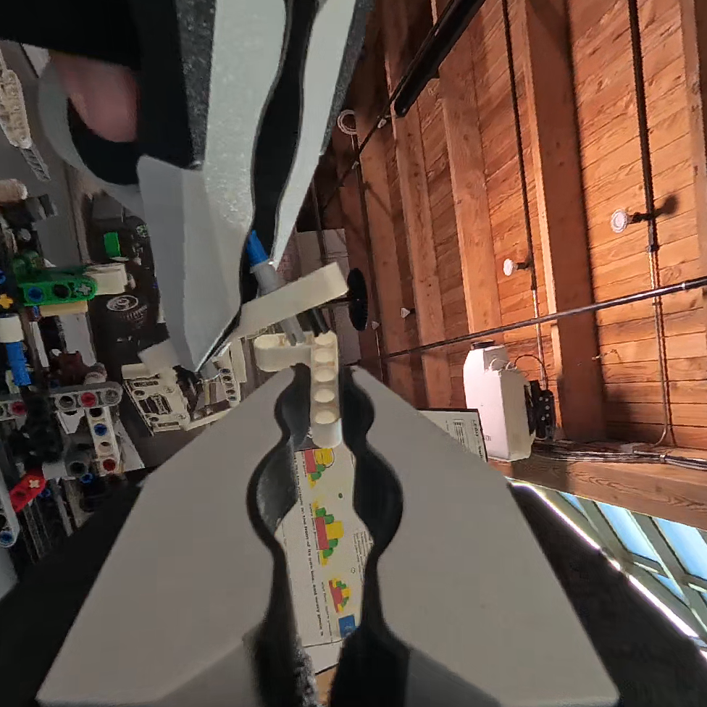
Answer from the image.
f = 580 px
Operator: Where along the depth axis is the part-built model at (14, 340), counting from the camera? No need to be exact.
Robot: 19 cm
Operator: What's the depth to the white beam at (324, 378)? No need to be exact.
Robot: 15 cm
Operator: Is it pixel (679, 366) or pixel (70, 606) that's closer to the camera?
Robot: pixel (70, 606)
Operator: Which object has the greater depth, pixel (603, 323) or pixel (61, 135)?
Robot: pixel (603, 323)
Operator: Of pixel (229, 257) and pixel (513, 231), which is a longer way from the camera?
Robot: pixel (513, 231)
